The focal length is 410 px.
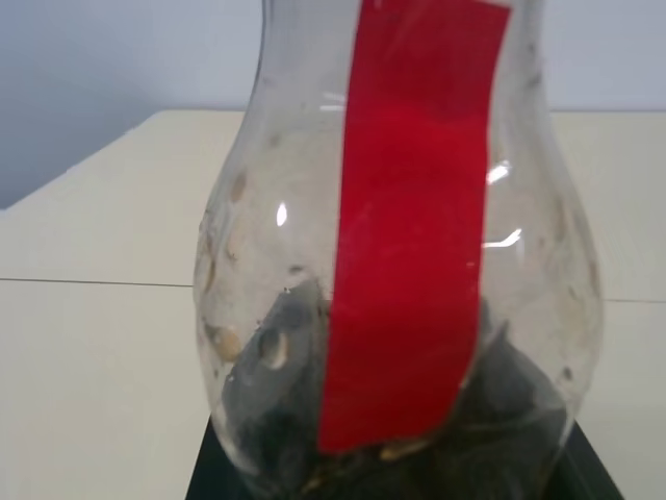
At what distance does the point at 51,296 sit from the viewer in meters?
0.28

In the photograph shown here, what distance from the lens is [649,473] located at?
153 millimetres

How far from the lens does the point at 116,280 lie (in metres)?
0.29

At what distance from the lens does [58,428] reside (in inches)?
7.49

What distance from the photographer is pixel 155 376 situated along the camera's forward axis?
213 mm

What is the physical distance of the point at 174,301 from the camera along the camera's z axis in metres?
0.27

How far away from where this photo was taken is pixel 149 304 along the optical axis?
10.47 inches

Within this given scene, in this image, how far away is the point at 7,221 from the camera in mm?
378

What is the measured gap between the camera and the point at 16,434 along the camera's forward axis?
0.19m
